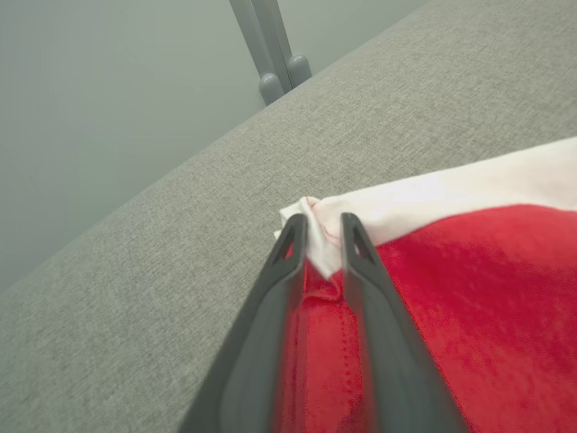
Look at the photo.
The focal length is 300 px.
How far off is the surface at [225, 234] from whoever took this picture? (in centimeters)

16.2 centimeters

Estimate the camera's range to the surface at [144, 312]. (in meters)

0.147 meters

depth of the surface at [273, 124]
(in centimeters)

21.4 centimeters

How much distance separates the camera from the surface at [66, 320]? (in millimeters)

162 millimeters

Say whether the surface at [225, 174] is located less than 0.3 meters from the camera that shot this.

Yes

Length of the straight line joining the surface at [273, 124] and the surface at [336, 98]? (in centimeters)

5.0 centimeters

